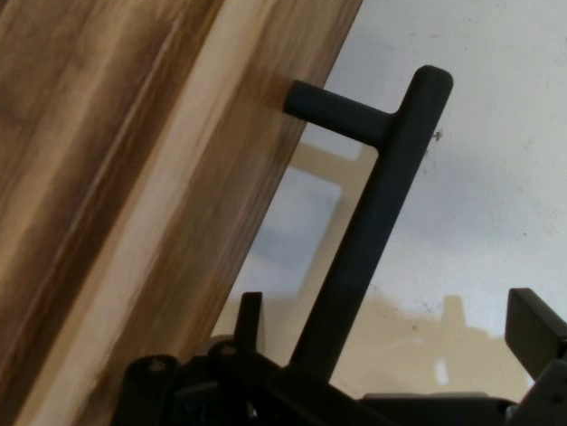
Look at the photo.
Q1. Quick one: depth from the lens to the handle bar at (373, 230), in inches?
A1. 7.7 in

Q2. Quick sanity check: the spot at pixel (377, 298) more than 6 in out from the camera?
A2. Yes

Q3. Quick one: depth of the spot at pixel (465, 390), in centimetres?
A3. 24.7 cm

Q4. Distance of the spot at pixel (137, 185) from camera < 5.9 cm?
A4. No

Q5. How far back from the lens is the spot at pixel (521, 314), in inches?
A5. 6.4 in

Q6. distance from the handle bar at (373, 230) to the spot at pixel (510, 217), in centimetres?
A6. 9.9 cm

